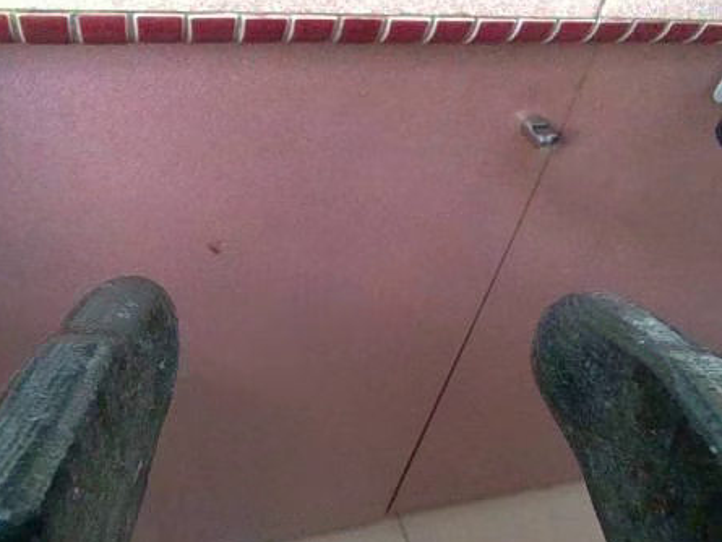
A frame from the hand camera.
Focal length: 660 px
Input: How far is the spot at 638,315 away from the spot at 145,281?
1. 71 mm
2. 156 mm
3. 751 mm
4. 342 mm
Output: 1
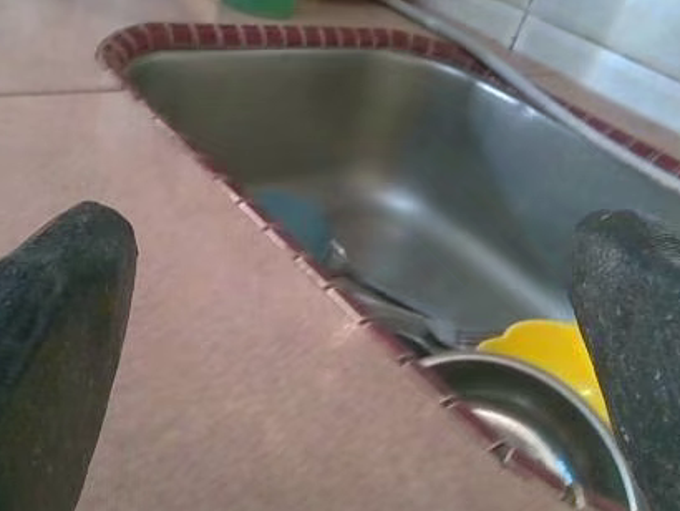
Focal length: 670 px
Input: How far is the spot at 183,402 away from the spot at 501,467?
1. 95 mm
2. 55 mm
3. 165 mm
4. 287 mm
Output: 1
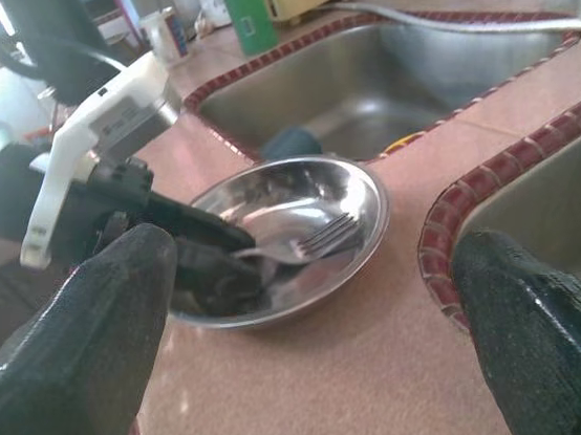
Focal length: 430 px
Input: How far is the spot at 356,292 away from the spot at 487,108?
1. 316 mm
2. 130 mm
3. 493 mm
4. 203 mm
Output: 4
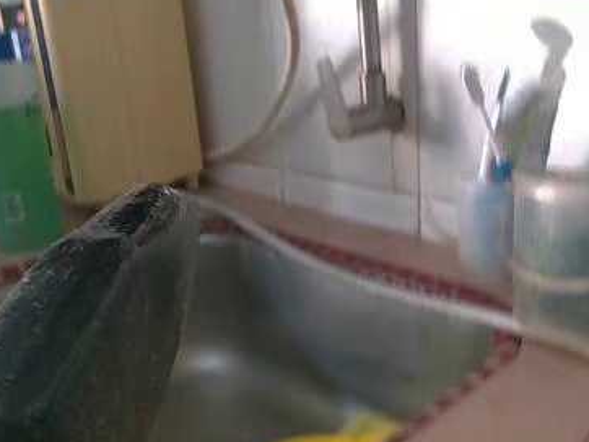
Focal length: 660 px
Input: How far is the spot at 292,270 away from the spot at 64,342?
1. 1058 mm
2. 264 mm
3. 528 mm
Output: 3
